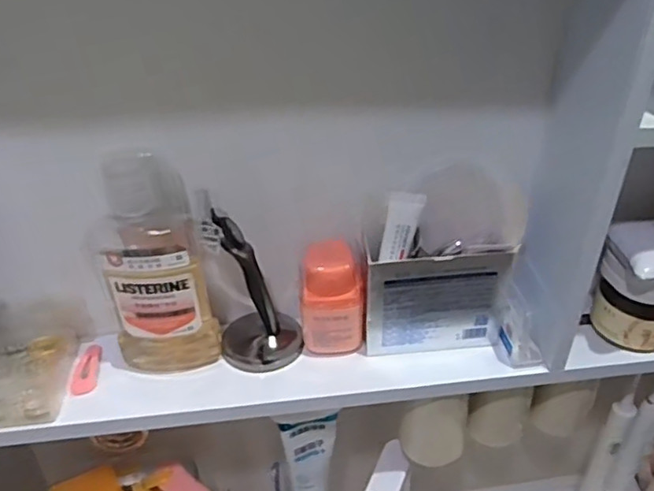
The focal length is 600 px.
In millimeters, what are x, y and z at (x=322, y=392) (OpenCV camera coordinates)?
(-2, 126, 507)

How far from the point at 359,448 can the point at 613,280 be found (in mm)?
362

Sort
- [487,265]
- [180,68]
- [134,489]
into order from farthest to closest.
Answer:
[134,489], [180,68], [487,265]

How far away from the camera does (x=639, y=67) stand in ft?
1.172

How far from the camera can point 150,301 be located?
46.6 centimetres

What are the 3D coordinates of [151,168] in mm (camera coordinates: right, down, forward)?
(-117, -50, 442)

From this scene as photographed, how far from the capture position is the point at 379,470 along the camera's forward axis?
583 millimetres

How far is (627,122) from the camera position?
37.7 centimetres

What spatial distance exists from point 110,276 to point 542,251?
1.114 feet

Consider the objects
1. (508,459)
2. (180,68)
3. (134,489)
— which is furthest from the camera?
(508,459)

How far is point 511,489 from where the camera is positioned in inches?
29.59

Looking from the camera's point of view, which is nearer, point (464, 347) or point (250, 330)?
point (464, 347)

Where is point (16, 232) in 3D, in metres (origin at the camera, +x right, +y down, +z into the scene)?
(-0.234, -0.006, 0.504)

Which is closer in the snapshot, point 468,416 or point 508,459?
point 468,416

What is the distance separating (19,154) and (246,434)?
0.427 m

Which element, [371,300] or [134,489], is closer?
[371,300]

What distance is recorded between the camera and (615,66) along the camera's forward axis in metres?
0.379

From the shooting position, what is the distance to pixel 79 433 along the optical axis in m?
0.476

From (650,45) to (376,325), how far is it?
10.99 inches

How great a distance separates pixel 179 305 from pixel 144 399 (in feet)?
0.289

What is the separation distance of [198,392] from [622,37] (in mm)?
405

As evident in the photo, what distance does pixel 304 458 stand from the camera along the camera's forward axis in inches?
22.14

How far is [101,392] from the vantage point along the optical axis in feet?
1.606
